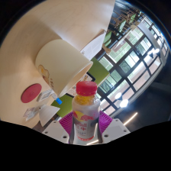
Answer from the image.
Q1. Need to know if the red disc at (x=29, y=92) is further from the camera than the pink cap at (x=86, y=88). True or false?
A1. true

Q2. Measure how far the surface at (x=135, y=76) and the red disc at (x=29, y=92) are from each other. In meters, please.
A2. 3.437 meters

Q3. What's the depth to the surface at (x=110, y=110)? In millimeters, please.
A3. 3061 millimeters

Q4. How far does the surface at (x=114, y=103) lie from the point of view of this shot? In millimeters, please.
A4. 2933 millimeters

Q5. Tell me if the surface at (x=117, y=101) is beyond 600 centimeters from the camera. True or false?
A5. false

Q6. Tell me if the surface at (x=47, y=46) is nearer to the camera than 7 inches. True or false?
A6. true

